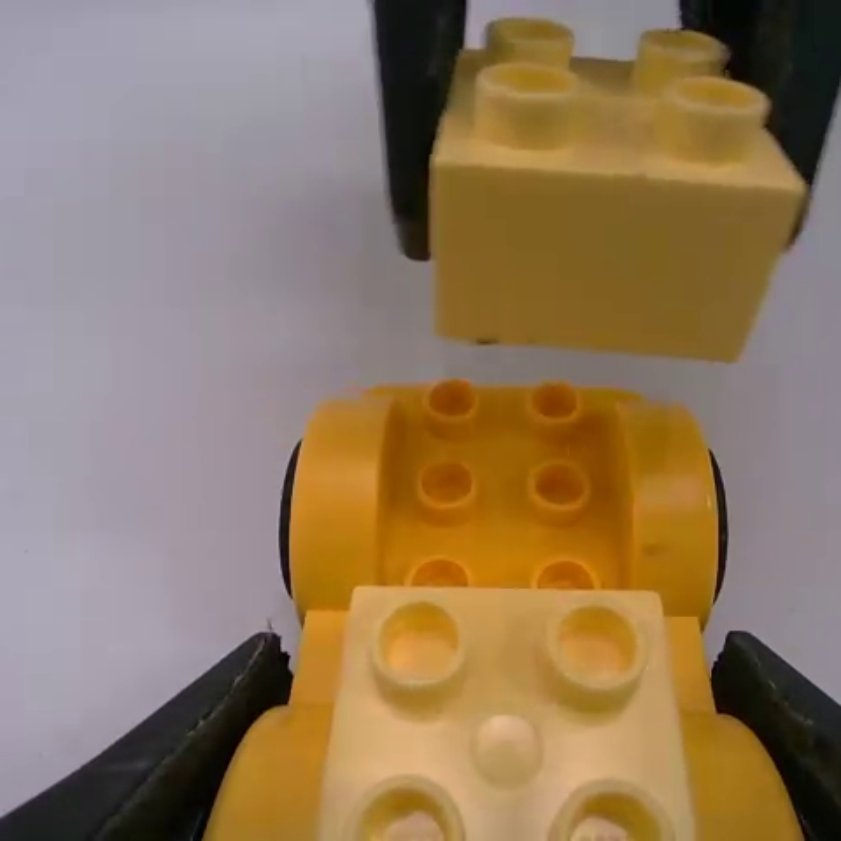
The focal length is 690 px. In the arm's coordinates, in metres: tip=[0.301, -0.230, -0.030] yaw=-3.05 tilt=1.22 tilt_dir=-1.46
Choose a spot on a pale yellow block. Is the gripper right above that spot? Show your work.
Pale yellow block: pixel (507, 734)
Going straight down, the gripper lands at: (491, 675)
Error right in the picture ≈ 0.002 m
Error up in the picture ≈ -0.019 m
Picture right, in the arm's axes = (cos(yaw), sin(yaw)) = (cos(-3.05), sin(-3.05)) = (-0.996, -0.091)
Picture up, in the arm's axes = (-sin(yaw), cos(yaw)) = (0.091, -0.996)
Move = error right · picture right + error up · picture up = 0.002 · (-0.996, -0.091) + (-0.019) · (0.091, -0.996) = (-0.004, 0.019) m
New position = tip + move = (0.301, -0.230) + (-0.004, 0.019) = (0.297, -0.211) m
Distance to move = √((-0.004)² + 0.019²) = 0.019 m
Lined up (within 0.02 m)? 0.019 < 0.02, so yes
